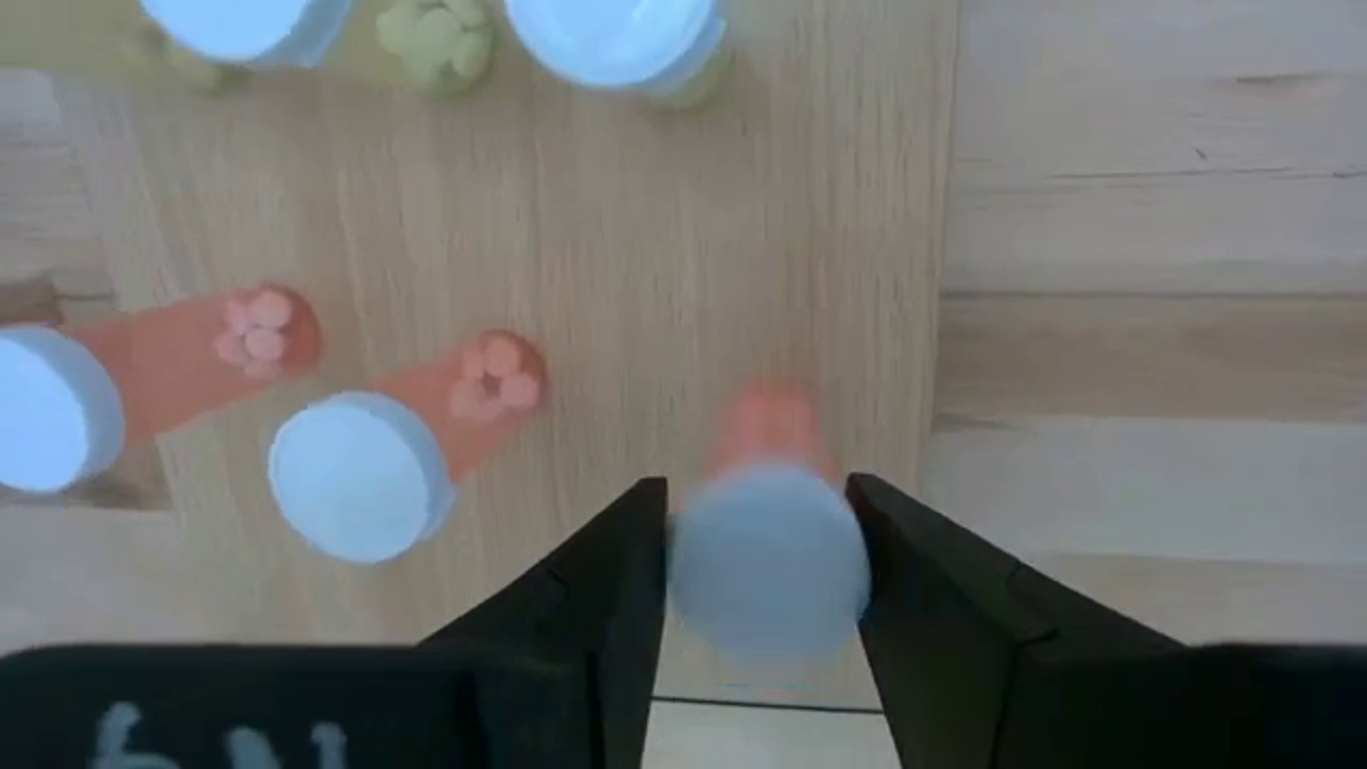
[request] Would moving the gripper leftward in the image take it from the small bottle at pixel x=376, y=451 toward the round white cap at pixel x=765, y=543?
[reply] no
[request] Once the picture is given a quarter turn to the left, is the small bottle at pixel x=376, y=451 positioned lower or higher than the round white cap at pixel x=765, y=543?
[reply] lower
